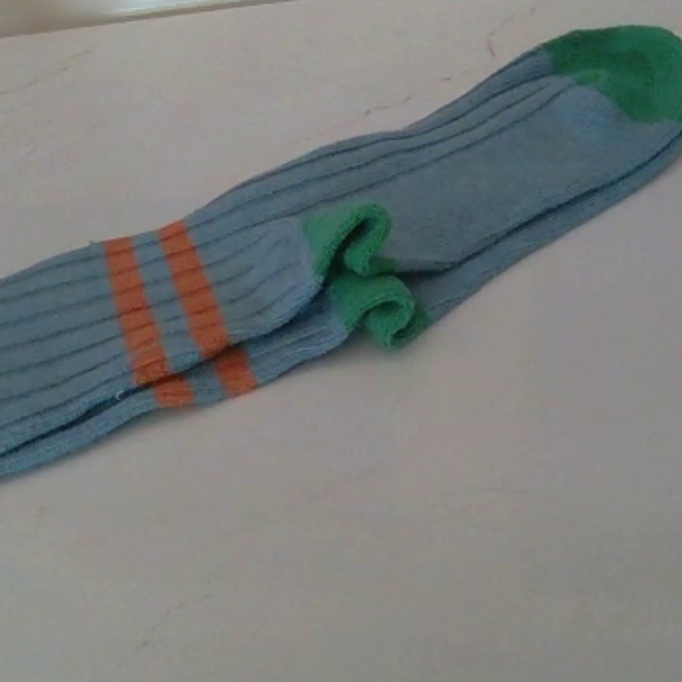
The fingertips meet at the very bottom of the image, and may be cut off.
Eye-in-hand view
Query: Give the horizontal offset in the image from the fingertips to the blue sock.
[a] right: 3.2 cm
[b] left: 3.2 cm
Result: [b]
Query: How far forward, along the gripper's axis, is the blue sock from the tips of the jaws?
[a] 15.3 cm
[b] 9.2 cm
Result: [a]
